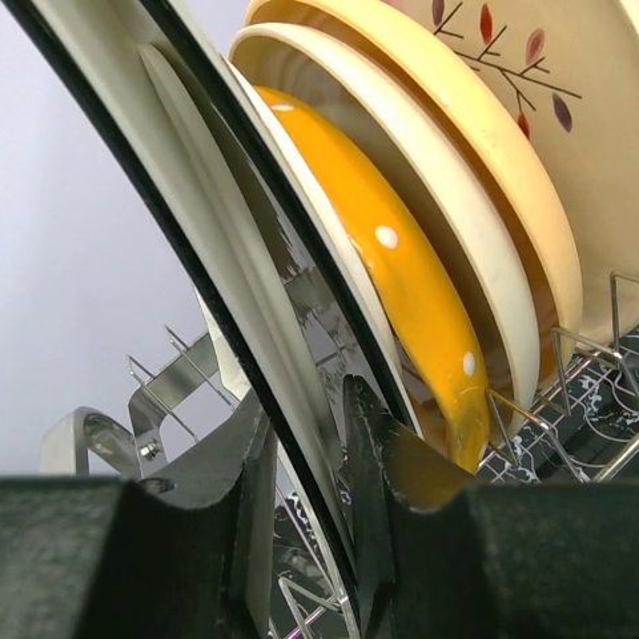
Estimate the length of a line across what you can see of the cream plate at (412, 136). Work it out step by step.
Actual span ≈ 13.2 cm
Edges: (281, 24), (540, 351)
Apparent span = √((540 - 281)² + (351 - 24)²) = 417 px
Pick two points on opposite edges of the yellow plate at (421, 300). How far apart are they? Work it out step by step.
Actual span ≈ 12.1 cm
Edges: (315, 111), (488, 440)
Apparent span = √((488 - 315)² + (440 - 111)²) = 372 px
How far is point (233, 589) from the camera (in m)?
0.06
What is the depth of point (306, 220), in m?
0.09
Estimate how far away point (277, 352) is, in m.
0.10
